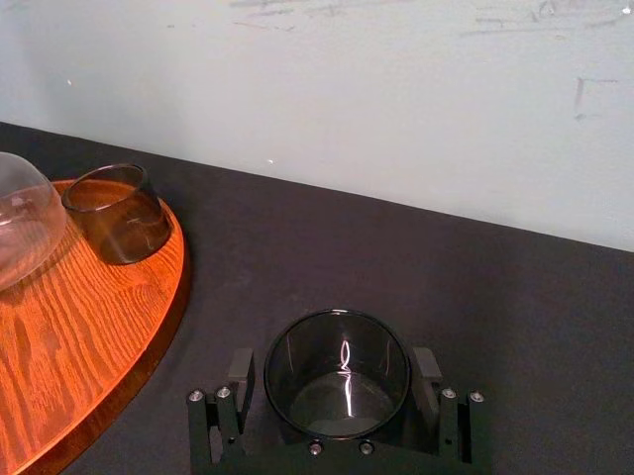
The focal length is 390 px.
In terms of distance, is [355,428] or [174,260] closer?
[355,428]

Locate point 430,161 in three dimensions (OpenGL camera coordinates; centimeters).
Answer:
(9.4, 6.9, -32.9)

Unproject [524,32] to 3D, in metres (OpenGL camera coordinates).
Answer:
(0.131, 0.135, -0.246)

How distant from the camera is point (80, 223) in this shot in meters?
0.298

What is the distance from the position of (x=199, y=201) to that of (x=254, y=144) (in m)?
0.082

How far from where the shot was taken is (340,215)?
0.352 metres

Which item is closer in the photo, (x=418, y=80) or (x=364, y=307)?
(x=364, y=307)

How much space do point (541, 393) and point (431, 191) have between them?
0.612 feet

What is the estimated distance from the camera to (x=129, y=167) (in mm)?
326

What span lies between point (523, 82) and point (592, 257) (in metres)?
0.137

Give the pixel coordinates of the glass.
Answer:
[337, 380]

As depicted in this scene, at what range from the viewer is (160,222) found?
33.0 centimetres

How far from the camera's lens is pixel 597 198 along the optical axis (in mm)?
286

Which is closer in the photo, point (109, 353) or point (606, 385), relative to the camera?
point (606, 385)

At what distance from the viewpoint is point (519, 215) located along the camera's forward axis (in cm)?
32.2

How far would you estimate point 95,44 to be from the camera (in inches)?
16.84

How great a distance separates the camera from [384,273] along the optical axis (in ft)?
0.960

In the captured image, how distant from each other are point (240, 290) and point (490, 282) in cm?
18.3
